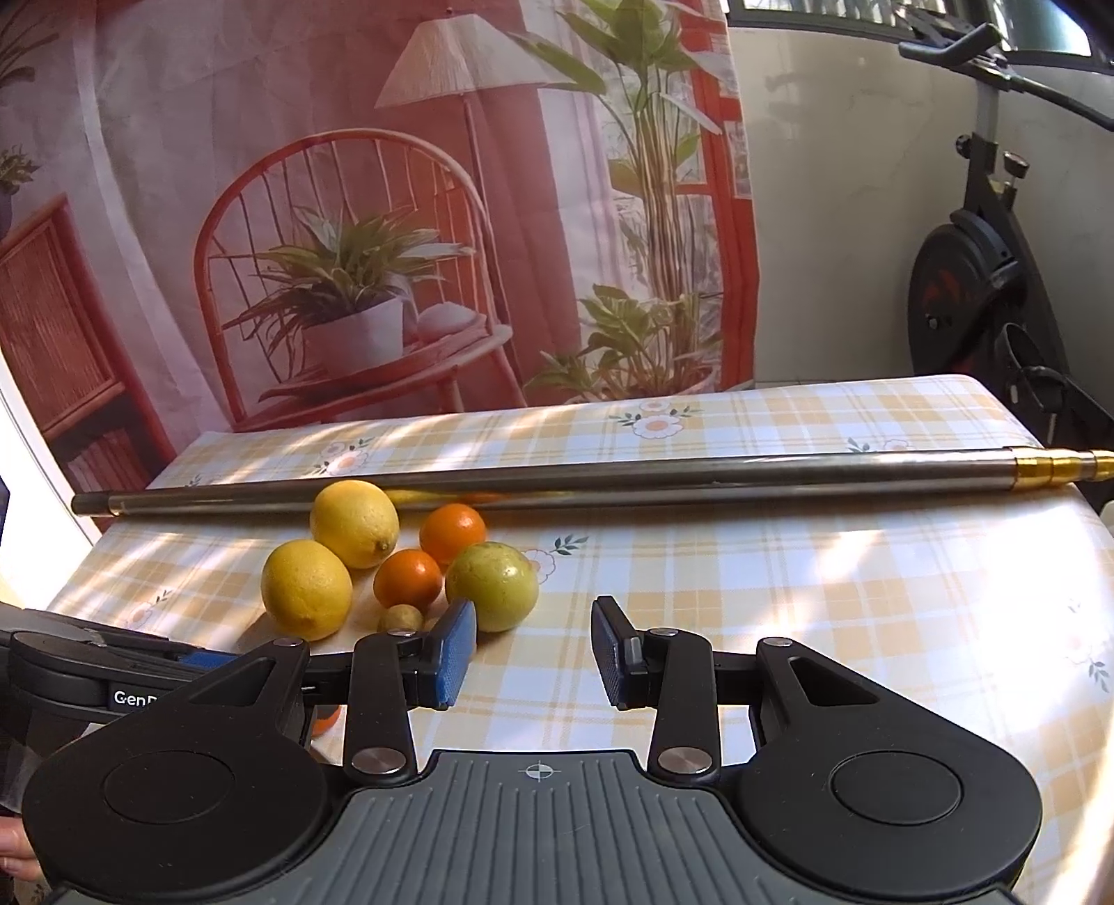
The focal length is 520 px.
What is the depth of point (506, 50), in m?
0.52
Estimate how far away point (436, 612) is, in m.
0.28
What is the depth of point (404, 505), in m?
0.35
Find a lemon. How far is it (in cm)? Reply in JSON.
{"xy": [307, 585], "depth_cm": 25.9}
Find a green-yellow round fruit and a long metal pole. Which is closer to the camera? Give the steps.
Green-yellow round fruit: pixel (493, 576), depth ≈ 25.0 cm
Long metal pole: pixel (659, 482), depth ≈ 30.6 cm
Compare the depths: 25.0 < 30.6
Answer: green-yellow round fruit
